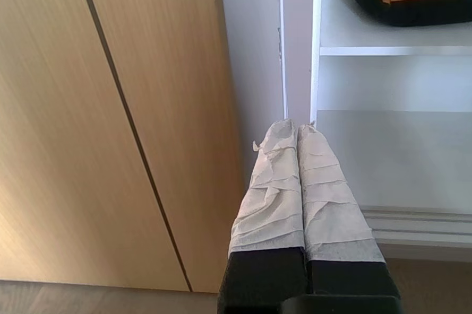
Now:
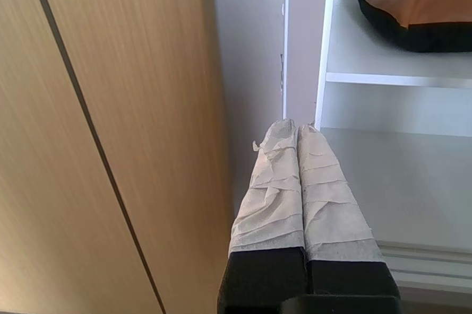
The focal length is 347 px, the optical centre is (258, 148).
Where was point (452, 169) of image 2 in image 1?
[446, 141]
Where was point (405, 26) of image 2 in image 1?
[388, 2]
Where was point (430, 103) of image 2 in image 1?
[423, 80]
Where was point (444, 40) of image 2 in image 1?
[424, 14]
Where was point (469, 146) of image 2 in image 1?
[461, 119]
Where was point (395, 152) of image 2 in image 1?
[392, 128]
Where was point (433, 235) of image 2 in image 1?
[428, 199]
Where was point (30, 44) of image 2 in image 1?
[72, 23]
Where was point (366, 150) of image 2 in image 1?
[364, 128]
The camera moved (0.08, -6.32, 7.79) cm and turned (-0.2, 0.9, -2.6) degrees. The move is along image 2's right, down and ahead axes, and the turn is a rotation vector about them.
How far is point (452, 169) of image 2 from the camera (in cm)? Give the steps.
Match in image 1: (446, 141)
Lens distortion: small
With the camera's turn undone = (446, 141) rotated by (0.2, -0.9, 2.6) degrees = (439, 148)
Disparity in y = 148 - 169 = -21 px
Pixels from centre = 148 - 148 = 0 px
Depth = (focal length · move down - pixels from centre · move ahead) / disparity = (347 · (-6.32) - 0 · 7.79) / (-21) = (-2193.04 - 0) / (-21) = -2193.04 / (-21) = 104.4 cm
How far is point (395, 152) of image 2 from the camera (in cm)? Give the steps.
Match in image 1: (392, 128)
Lens distortion: small
With the camera's turn undone = (392, 128) rotated by (0.2, -0.9, 2.6) degrees = (387, 133)
Disparity in y = 133 - 152 = -19 px
Pixels from centre = 133 - 148 = -15 px
Depth = (focal length · move down - pixels from centre · move ahead) / disparity = (347 · (-6.32) - (-15) · 7.79) / (-19) = (-2193.04 - (-116.85)) / (-19) = -2076.19 / (-19) = 109.3 cm
